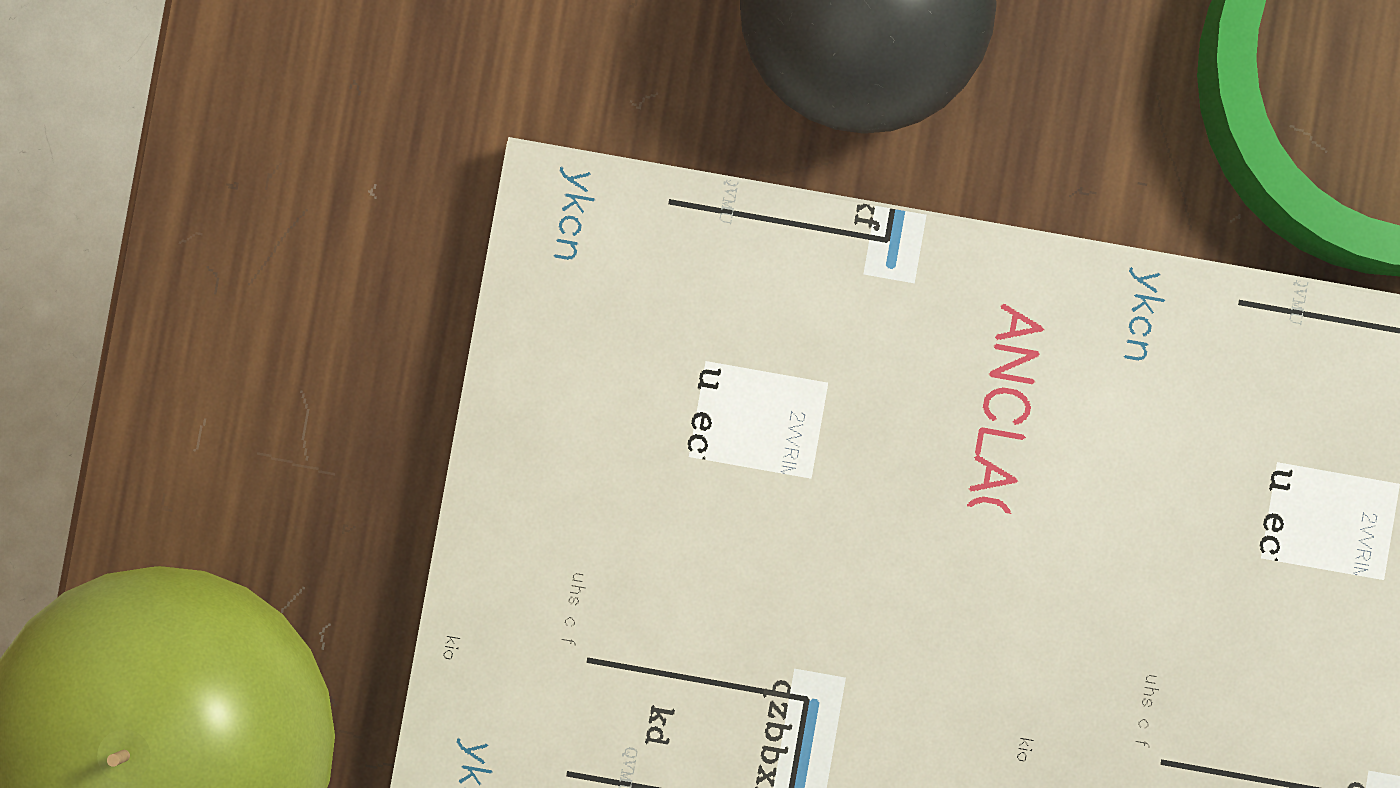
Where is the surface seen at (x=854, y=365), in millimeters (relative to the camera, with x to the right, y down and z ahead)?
(35, -6, 611)

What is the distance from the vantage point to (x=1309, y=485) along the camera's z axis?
2.002 feet

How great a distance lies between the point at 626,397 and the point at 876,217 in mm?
70

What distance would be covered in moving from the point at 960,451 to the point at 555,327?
9.5 centimetres

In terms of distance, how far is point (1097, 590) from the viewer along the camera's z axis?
1.999 ft

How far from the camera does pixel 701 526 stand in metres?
0.610

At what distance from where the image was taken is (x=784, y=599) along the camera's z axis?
1.998ft

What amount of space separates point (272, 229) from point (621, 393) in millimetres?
92

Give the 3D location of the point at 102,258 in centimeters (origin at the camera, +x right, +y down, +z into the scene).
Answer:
(-28.6, -6.5, 129.8)

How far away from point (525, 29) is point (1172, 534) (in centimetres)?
18.8

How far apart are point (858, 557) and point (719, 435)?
0.042 metres

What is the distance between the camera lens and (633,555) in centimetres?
60.9

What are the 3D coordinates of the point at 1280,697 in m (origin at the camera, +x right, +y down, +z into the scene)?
(0.130, 0.068, 0.608)

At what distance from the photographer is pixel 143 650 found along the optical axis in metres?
0.560

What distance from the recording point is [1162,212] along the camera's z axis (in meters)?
0.629

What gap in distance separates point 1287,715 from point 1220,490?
0.052m

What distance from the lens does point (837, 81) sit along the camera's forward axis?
1.913 feet

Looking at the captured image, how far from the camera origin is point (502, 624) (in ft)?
1.997
